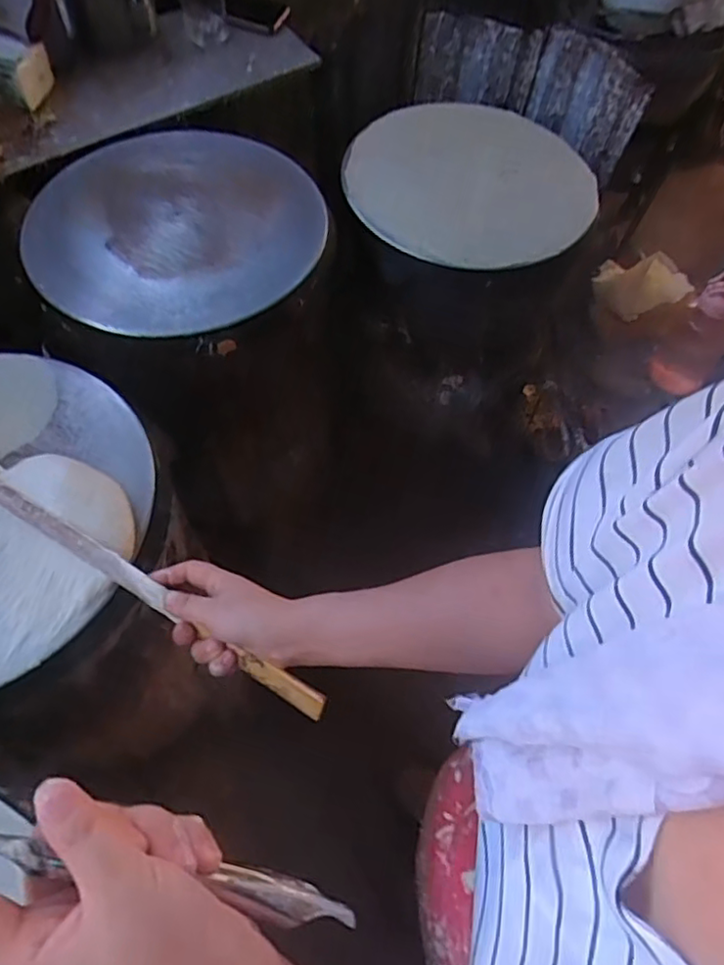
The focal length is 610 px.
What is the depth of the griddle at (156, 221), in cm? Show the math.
Edge pixels: (19, 244), (329, 225)
Actual span: about 38.0 cm
Apparent span = sqrt((329 - 19)^2 + (244 - 225)^2) = 311 px
Distance from the camera = focal length * actual span / apparent span = 610 * 38.0 / 311 = 74.5 cm
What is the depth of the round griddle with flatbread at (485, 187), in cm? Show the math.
Edge pixels: (342, 185), (598, 187)
Actual span: about 36.0 cm
Apparent span = sqrt((598 - 342)^2 + (187 - 185)^2) = 256 px
Distance from the camera = focal length * actual span / apparent span = 610 * 36.0 / 256 = 85.8 cm
